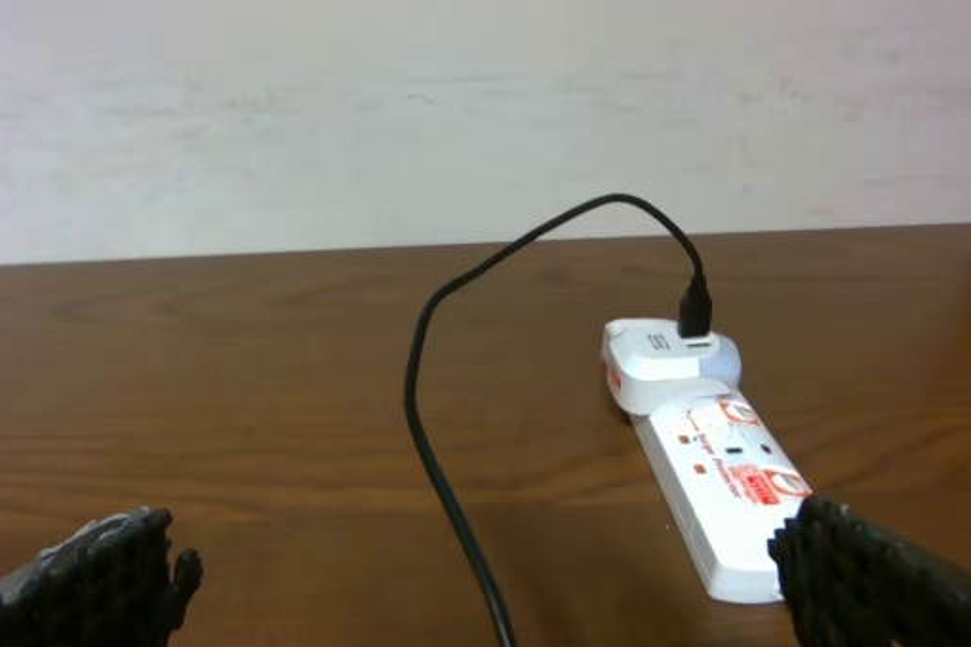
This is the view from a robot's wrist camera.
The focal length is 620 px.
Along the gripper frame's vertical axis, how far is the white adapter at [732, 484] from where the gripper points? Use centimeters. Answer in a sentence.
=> The gripper should go 12 cm down.
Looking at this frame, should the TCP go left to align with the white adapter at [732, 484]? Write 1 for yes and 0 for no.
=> 0
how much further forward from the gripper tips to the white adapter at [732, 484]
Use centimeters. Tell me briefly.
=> About 17 cm, forward only.
